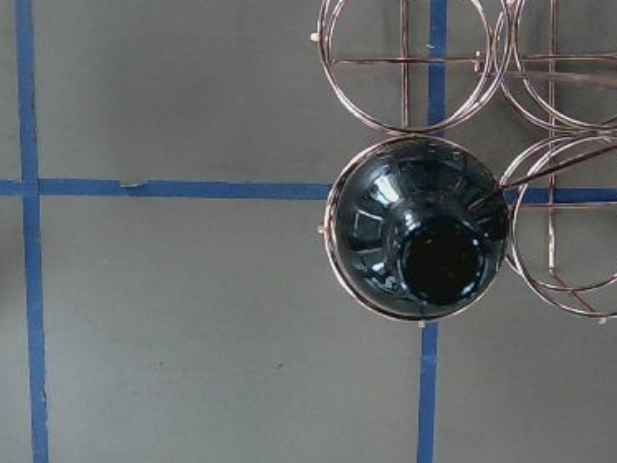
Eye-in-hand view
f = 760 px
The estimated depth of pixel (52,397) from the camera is 50.2 cm.
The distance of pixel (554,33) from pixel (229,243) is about 23.3 cm.
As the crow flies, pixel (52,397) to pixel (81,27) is 22.9 cm.
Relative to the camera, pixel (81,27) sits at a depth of 46.9 cm.
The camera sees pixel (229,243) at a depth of 47.8 cm.
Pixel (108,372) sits 49.6 cm from the camera.
